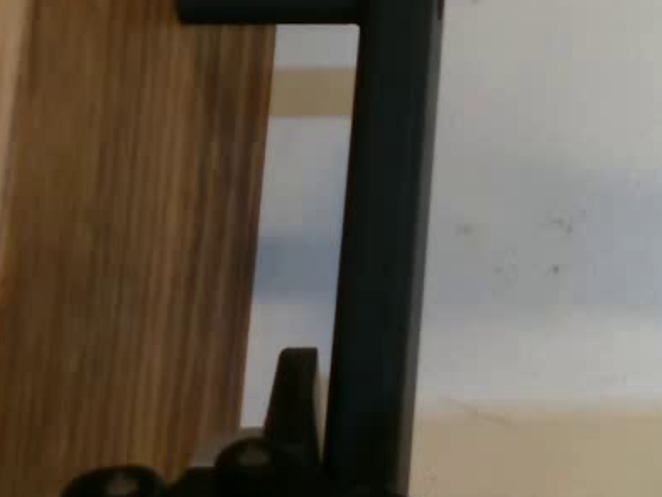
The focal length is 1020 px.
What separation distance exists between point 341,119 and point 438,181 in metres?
0.032

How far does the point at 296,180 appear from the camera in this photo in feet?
0.897

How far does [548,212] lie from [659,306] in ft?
0.114

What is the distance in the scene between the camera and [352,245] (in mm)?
192

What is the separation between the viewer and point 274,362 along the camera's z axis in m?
0.270

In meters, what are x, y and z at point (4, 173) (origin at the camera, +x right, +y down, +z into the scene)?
(-0.051, -0.012, 0.162)

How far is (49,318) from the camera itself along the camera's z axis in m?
0.176

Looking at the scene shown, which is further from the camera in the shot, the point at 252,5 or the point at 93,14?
the point at 252,5

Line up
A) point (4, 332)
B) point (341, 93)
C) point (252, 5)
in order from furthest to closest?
1. point (341, 93)
2. point (252, 5)
3. point (4, 332)

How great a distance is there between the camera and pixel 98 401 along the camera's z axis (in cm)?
19.4

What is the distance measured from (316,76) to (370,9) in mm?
78

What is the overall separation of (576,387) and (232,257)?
9.0cm

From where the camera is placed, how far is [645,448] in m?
0.240

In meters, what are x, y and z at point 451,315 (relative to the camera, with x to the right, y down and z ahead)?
(0.030, 0.017, 0.257)

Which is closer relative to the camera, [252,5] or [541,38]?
[252,5]

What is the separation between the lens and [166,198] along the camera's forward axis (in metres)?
0.215

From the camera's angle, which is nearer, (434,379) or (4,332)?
(4,332)

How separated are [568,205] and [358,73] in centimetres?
7.9

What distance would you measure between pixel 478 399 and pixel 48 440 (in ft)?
0.369

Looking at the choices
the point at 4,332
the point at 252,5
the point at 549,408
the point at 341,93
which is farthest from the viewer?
the point at 341,93

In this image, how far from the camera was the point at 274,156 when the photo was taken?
0.276m

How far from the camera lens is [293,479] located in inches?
4.75

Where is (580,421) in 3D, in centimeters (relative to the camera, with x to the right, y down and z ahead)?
(5.9, 4.1, 24.5)
